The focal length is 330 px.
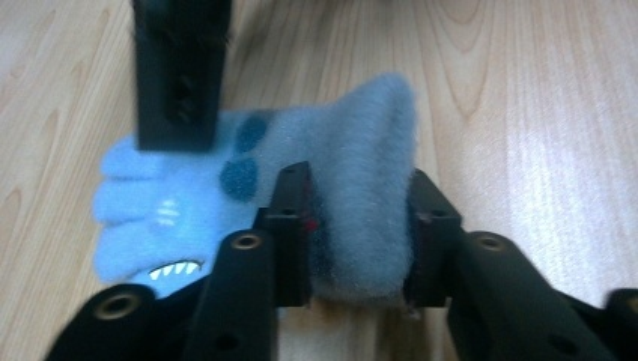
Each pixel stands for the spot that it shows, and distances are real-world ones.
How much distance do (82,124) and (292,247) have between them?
172 mm

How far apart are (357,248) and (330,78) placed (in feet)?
0.294

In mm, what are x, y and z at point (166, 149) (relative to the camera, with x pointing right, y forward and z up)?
(-48, 101, 10)

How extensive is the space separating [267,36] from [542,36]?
0.394 ft

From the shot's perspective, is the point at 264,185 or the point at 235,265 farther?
the point at 264,185

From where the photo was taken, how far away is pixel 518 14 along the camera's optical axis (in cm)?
12.8

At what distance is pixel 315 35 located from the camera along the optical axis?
0.156 m

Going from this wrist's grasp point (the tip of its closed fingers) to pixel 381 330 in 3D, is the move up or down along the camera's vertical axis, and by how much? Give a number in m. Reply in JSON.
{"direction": "down", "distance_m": 0.037}

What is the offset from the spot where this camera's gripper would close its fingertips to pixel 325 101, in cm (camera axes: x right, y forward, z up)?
(-0.7, 2.5, 4.1)

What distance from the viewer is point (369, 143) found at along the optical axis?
0.285 feet

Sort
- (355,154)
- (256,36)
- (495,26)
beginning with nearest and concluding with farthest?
1. (355,154)
2. (495,26)
3. (256,36)

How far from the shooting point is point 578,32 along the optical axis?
4.63 inches

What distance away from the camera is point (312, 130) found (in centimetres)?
10.2

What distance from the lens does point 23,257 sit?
15.3cm

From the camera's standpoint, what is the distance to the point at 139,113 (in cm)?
9.3

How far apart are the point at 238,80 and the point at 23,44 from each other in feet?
0.661

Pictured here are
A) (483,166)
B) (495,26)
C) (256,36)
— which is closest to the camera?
(483,166)

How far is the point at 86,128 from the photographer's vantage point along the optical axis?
17.8 cm

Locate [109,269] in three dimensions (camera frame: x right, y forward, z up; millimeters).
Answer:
(-77, 119, -33)

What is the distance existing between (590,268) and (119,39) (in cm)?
25.7

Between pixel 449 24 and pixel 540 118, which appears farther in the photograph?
pixel 449 24

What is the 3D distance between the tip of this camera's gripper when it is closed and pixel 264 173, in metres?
0.031

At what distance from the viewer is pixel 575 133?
0.104m

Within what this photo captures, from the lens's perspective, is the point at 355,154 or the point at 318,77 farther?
the point at 318,77

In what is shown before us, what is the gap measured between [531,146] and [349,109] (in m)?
0.063

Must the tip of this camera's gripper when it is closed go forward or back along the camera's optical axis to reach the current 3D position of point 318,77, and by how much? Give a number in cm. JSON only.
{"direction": "forward", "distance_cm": 3.1}

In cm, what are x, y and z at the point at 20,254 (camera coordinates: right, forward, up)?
(-14.1, 15.4, -3.5)
